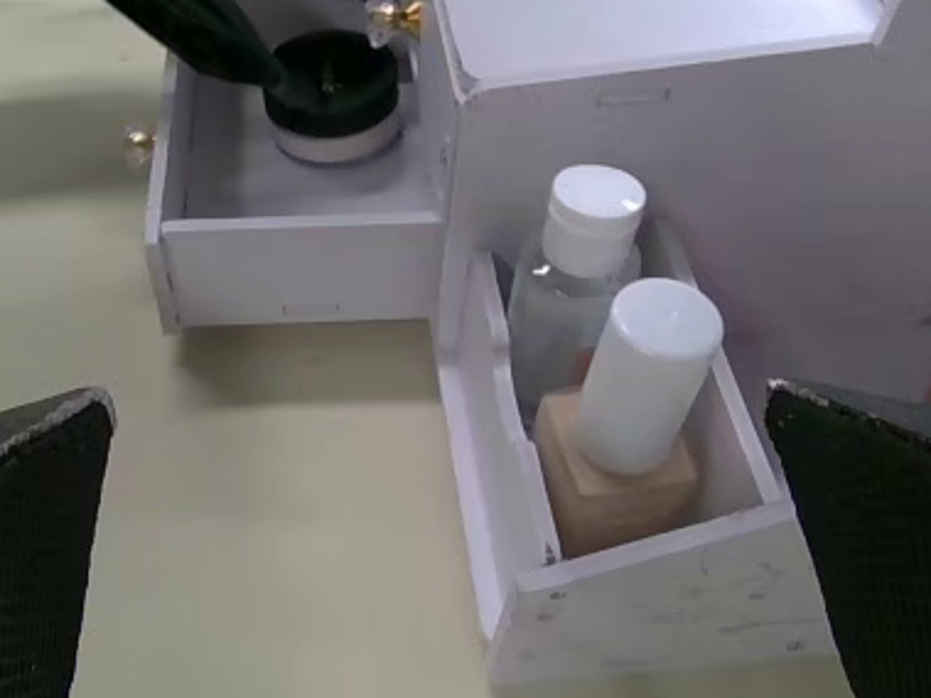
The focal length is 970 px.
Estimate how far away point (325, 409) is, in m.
0.328
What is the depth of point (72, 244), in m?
0.372
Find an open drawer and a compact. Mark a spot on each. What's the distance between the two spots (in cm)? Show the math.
Open drawer: at (293, 227), depth ≈ 30.2 cm
Compact: at (332, 89), depth ≈ 36.7 cm
Offset across the image ≈ 6.0 cm
Depth offset = 36.7 - 30.2 = 6.5 cm
Distance = √(offset across the image² + depth offset²) = √(6.0² + 6.5²) = 8.8 cm
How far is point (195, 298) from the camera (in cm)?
32.6
